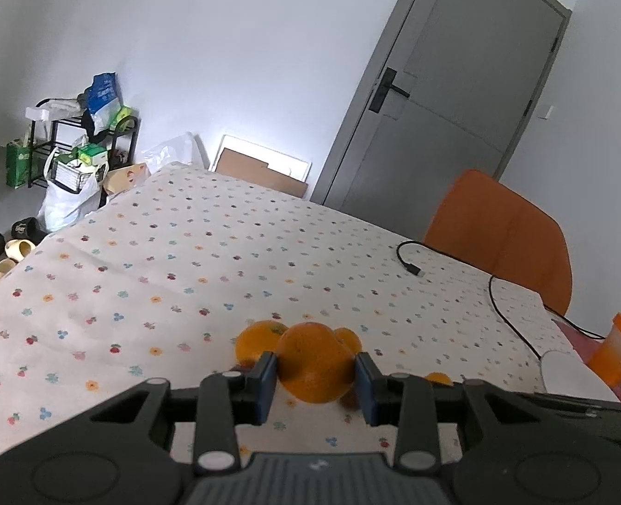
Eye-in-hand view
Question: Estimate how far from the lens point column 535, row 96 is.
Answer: Looks like 1417 mm.

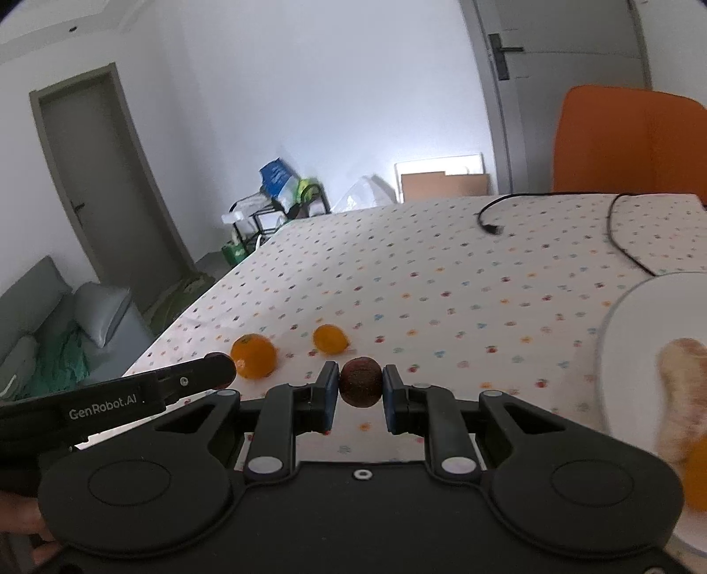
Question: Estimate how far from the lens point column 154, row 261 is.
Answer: Looks like 2283 mm.

